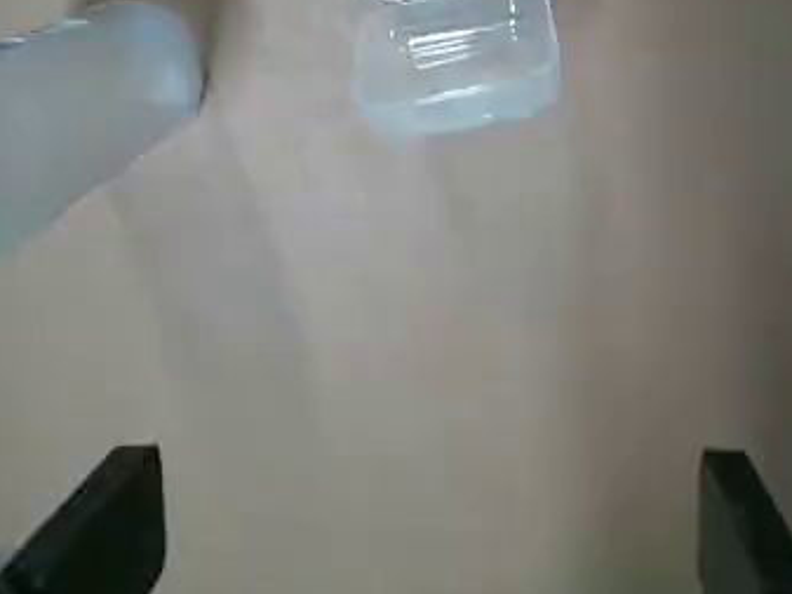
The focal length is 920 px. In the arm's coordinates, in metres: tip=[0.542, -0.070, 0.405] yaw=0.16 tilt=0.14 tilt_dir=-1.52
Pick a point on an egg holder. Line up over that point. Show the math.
Egg holder: at (459, 55)
Going straight down, the gripper lands at: (487, 117)
Gap right in the picture ≈ -0.017 m
Gap up in the picture ≈ 0.018 m
Picture right, in the arm's axes = (cos(yaw), sin(yaw)) = (cos(0.16), sin(0.16)) = (0.987, 0.159)
Picture up, in the arm's axes = (-sin(yaw), cos(yaw)) = (-0.159, 0.987)
Move = gap right * picture right + gap up * picture up = -0.017 * (0.987, 0.159) + 0.018 * (-0.159, 0.987) = (-0.020, 0.015) m
Goal = tip + move = (0.542, -0.070) + (-0.020, 0.015) = (0.522, -0.055) m
Length of the move = sqrt((-0.020)^2 + 0.015^2) = 0.025 m
Already lined up (within 0.02 m)? 0.025 >= 0.02, so no
